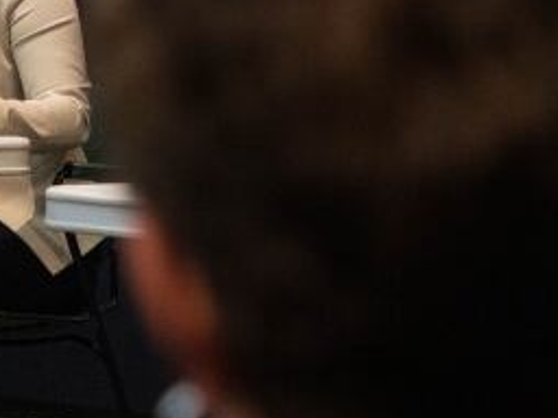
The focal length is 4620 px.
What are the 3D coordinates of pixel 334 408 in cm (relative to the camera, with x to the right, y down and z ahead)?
(1, 5, 115)

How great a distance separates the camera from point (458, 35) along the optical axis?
3.52 feet

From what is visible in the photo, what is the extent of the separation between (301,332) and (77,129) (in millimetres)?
6510

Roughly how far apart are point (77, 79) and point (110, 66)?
6.63 meters

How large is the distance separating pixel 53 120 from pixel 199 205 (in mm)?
6397

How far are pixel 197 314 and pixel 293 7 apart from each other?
0.43 ft

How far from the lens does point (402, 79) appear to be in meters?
1.07

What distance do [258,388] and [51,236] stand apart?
647 cm

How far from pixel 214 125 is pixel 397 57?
0.20ft

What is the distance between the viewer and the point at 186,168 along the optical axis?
114 centimetres

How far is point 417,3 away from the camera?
1.07 meters

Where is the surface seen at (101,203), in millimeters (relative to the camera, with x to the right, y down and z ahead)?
(-219, -7, 5677)

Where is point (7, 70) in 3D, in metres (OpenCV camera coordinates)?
(-0.46, -0.23, 7.81)

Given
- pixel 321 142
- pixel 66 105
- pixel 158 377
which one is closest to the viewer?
pixel 321 142

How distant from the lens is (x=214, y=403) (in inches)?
47.7

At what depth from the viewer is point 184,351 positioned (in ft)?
3.93

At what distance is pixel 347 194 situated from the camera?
3.58ft

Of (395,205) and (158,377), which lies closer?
(395,205)

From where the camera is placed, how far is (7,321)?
8116 mm

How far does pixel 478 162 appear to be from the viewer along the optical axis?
3.54 ft

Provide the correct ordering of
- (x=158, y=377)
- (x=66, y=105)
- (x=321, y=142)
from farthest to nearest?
(x=158, y=377) → (x=66, y=105) → (x=321, y=142)
